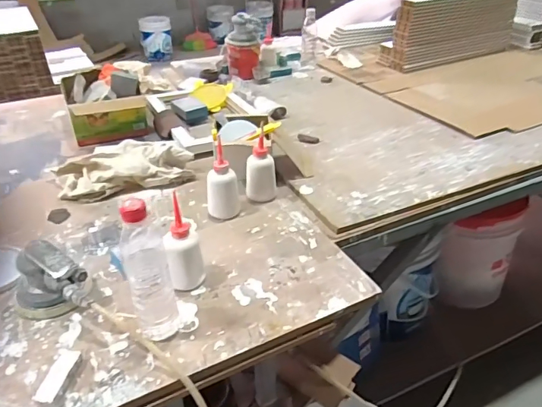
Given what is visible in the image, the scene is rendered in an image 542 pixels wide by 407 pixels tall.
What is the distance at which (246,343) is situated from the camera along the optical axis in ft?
2.146

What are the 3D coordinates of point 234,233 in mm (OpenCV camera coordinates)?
(-70, 58, 871)

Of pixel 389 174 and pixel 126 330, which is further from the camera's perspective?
pixel 389 174

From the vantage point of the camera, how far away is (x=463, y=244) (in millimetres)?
1367

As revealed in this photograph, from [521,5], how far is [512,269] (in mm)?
1049

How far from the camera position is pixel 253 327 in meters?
0.679

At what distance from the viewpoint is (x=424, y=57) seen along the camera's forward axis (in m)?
1.625

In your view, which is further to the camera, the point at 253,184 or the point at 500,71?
the point at 500,71

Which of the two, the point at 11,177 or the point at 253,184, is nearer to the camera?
the point at 253,184

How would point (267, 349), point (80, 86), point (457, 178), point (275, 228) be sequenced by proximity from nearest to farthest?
point (267, 349), point (275, 228), point (457, 178), point (80, 86)

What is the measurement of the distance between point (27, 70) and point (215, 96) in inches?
44.32

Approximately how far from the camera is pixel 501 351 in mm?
1517

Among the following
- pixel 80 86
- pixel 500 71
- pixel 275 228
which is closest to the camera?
pixel 275 228

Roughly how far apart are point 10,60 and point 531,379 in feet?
7.826

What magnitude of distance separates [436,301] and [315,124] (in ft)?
2.406

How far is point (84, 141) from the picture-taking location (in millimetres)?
1182

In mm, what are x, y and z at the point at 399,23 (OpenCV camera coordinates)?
(447, -626, 1575)

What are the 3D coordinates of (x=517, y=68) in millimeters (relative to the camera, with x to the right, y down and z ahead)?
(939, -514, 1716)

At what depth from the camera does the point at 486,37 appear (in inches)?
69.36

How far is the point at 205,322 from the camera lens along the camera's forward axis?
691mm

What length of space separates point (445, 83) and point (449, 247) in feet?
1.964

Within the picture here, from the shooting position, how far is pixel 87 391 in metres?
0.600

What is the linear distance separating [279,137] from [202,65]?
33.39 inches
